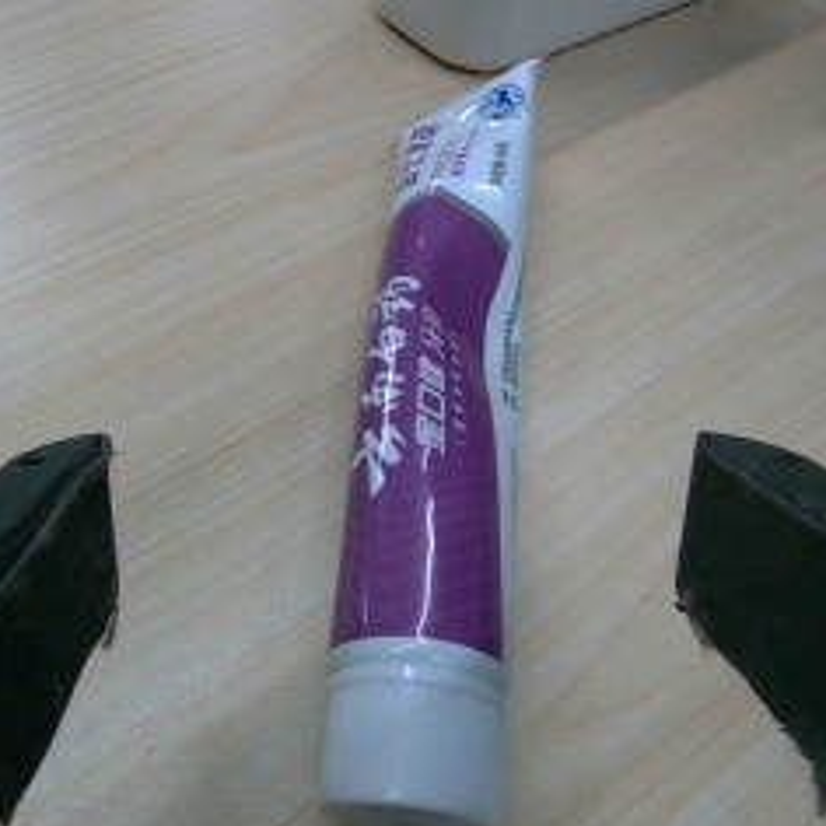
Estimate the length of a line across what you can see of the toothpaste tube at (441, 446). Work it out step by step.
Actual span ≈ 3.1 cm
Endpoints: (353, 442), (511, 450)
Apparent span = √((511 − 353)² + (450 − 442)²) = 158 px
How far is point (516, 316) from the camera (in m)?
0.17
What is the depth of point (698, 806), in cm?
12.7
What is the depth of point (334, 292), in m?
0.20
